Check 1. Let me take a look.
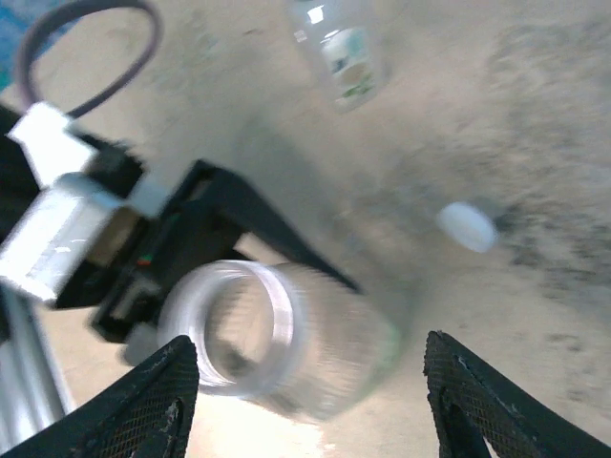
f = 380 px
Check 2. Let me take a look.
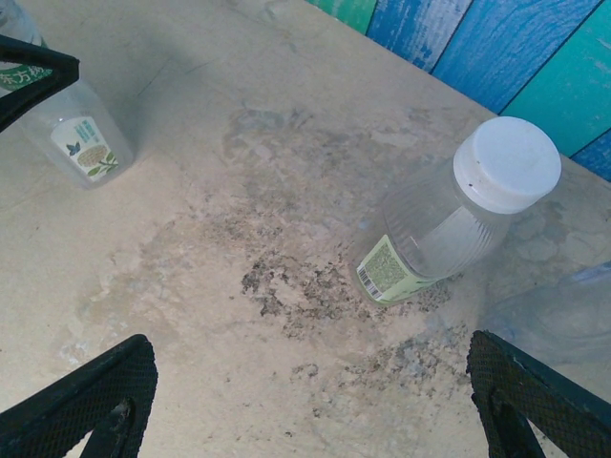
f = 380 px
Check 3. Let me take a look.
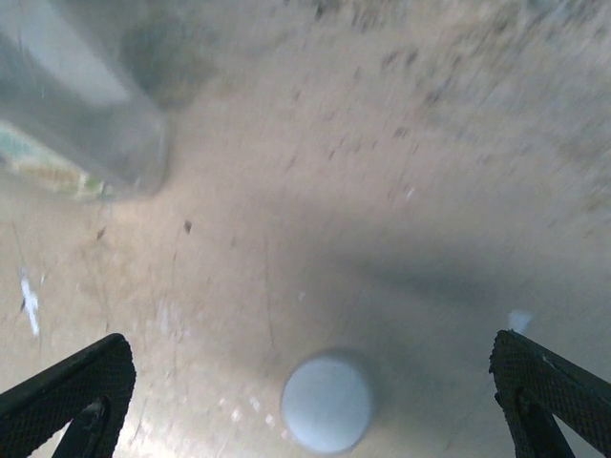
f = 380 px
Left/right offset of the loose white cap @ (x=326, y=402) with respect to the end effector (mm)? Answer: 7 right
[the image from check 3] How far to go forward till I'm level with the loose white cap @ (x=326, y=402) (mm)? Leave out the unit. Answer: 34
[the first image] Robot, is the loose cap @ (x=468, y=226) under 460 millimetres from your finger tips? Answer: yes
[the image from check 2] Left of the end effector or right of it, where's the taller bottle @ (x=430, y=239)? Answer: right
